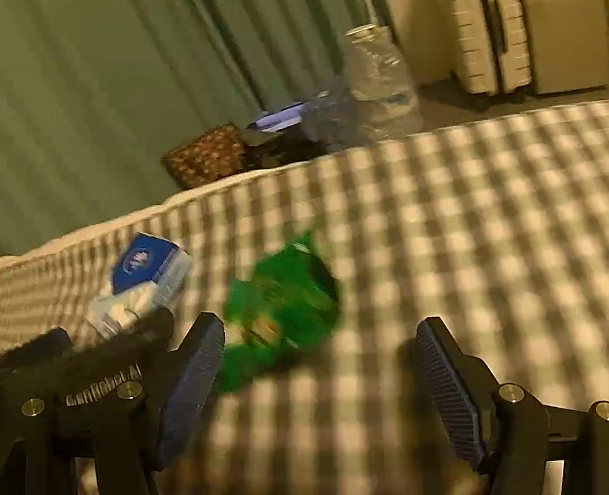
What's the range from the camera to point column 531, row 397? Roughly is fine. Point column 531, row 397 sits about 7 cm away.
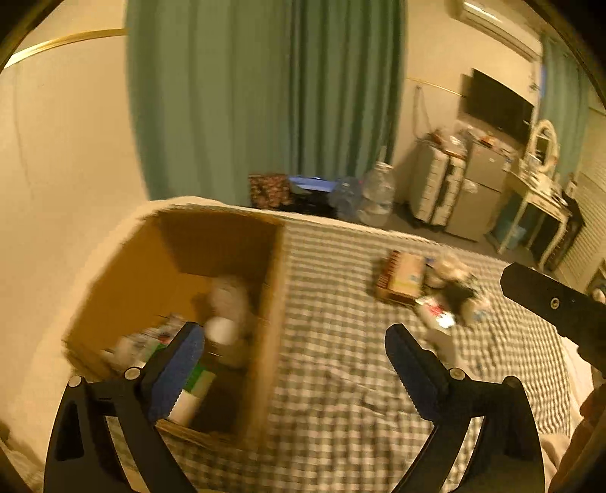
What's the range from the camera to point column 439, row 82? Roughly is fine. Point column 439, row 82 sits about 112 cm away.
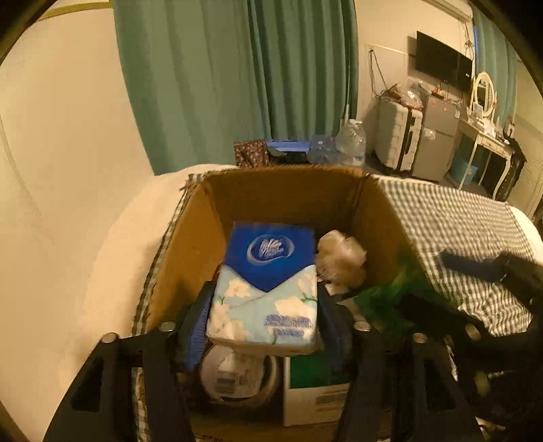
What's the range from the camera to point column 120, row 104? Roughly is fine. Point column 120, row 104 sits about 33 cm away.
